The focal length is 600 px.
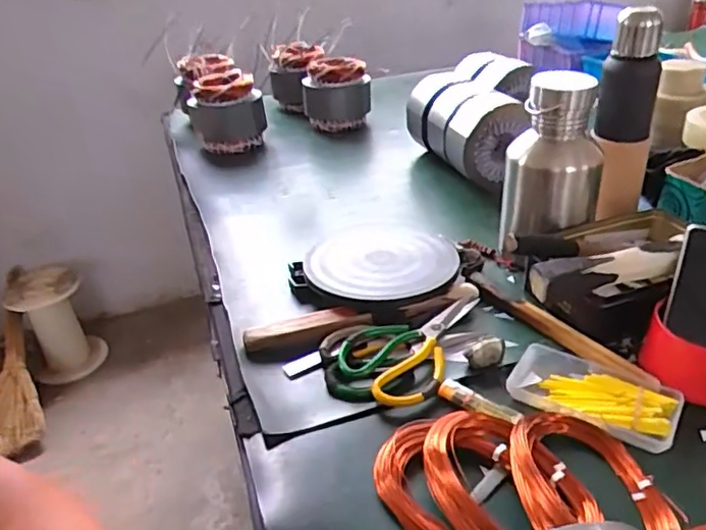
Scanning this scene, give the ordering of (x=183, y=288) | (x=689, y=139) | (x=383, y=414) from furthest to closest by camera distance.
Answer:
1. (x=183, y=288)
2. (x=689, y=139)
3. (x=383, y=414)

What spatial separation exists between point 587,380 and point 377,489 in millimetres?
243

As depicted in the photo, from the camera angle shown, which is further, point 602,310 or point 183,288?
point 183,288

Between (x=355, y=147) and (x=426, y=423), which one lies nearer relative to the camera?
(x=426, y=423)

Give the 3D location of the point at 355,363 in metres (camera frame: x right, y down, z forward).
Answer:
(0.002, 0.105, 0.647)

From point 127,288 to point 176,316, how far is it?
218mm

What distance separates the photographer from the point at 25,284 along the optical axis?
6.170 ft

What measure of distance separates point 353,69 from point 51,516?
1147 millimetres

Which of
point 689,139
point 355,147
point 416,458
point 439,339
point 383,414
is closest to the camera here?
point 416,458

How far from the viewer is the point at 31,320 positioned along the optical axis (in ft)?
6.512

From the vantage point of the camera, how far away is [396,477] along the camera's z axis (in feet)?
1.759

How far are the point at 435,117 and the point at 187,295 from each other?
1.383 metres

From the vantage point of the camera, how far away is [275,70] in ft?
4.852

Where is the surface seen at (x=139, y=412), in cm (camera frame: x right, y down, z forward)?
(-64.5, 44.4, 184.6)

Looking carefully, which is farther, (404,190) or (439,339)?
(404,190)

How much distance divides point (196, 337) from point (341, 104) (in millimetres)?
1034

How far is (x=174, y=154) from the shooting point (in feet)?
4.332

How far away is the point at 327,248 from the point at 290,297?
82 mm

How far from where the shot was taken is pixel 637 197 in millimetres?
915

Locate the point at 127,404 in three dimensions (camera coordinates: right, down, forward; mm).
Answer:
(-691, 427, 1879)

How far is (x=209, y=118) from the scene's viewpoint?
1.317m

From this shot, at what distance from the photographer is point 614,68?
0.824 m

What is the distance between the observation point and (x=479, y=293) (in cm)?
74.6
